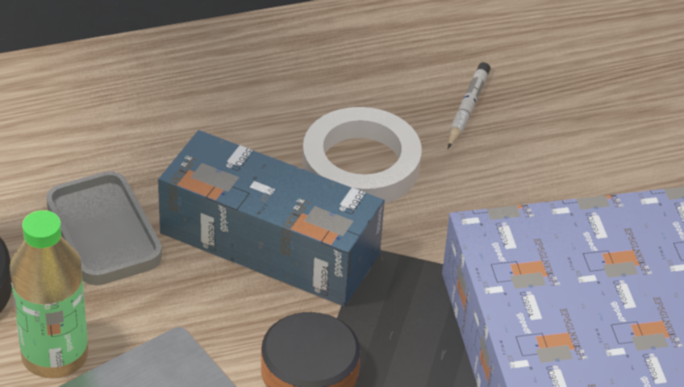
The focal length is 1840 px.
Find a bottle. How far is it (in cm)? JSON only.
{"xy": [48, 299], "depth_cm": 151.0}
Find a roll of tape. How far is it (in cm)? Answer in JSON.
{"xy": [370, 129], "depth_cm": 180.2}
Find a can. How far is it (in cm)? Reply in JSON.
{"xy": [310, 352], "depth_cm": 156.7}
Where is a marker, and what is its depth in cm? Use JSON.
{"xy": [469, 102], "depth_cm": 183.7}
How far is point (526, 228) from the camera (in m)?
1.619
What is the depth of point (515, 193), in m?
1.767
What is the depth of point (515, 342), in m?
1.525
